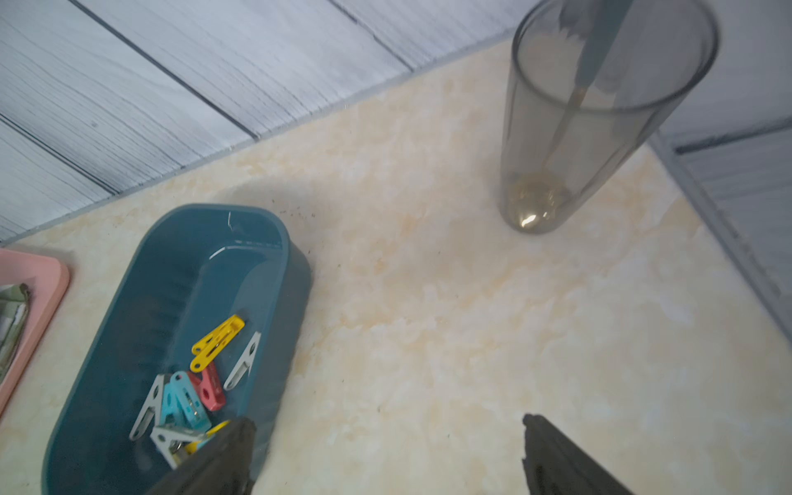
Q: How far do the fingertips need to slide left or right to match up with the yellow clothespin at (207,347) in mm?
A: 185 left
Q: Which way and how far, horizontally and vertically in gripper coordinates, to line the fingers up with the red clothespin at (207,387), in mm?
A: 178 left and 133 down
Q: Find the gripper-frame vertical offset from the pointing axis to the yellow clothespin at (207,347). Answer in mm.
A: 109 down
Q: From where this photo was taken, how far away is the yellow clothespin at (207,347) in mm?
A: 277
